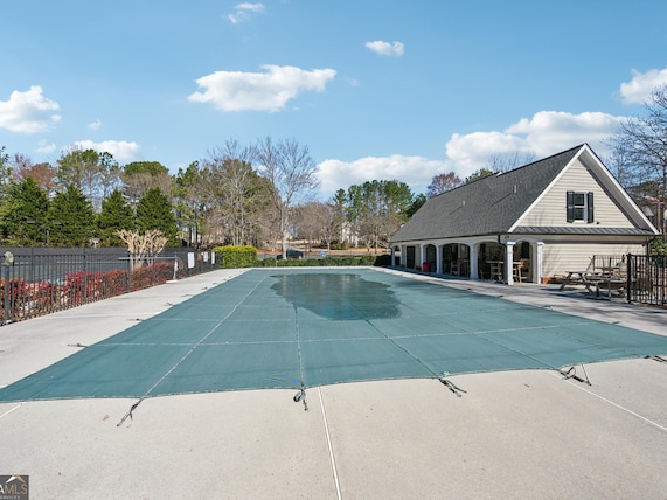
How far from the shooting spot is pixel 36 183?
38.0m

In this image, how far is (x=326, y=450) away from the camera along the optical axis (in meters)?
2.92

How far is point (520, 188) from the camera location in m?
19.3

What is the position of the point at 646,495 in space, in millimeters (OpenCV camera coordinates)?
(2065, 1623, 2410)

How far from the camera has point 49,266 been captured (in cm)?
934

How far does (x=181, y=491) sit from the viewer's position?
2.41 metres

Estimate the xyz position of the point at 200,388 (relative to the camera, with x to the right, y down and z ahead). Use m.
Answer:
(-1.54, 1.60, 4.14)

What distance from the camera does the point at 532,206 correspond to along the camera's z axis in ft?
55.3

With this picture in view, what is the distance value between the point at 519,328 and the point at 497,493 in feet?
17.8

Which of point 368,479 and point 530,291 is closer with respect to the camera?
point 368,479

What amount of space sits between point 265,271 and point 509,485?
25075mm

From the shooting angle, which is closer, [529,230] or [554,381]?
[554,381]

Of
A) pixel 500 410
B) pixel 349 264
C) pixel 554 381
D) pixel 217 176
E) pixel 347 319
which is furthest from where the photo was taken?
pixel 217 176

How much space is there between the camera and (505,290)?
14.1 meters

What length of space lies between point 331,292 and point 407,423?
10296mm

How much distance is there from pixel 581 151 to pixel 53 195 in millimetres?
53145

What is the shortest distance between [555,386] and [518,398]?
2.41 feet

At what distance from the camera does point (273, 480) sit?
8.30 feet

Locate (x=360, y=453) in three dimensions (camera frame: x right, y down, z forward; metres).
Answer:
(0.21, 1.62, 2.87)

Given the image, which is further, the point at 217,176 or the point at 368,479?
the point at 217,176

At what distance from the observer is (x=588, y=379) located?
14.8 feet

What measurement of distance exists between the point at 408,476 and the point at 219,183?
141 ft

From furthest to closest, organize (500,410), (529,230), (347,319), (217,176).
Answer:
1. (217,176)
2. (529,230)
3. (347,319)
4. (500,410)
